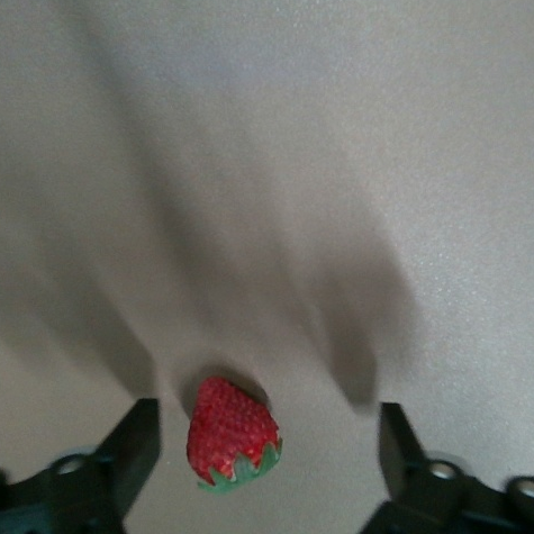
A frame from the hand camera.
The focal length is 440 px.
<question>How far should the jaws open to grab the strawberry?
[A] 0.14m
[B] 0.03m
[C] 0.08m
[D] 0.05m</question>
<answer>B</answer>
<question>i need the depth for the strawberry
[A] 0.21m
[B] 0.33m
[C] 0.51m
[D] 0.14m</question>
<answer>D</answer>
